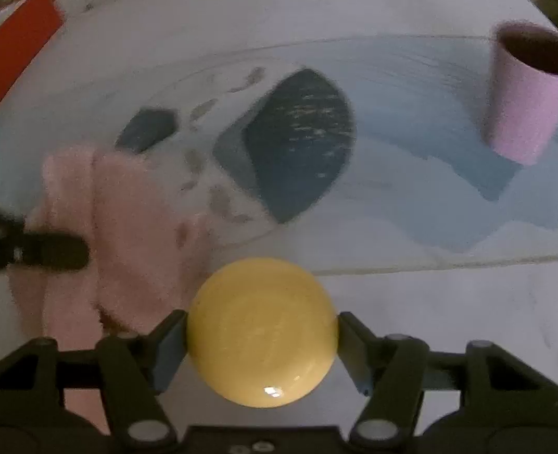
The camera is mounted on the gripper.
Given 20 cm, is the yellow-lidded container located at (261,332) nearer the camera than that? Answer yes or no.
Yes.
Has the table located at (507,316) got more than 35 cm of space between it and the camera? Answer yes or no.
No.
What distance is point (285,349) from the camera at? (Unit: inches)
4.7 in.
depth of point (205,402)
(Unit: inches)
9.2 in.
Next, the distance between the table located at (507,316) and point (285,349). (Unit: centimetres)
18.7 cm.
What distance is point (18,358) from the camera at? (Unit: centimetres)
6.9 cm.
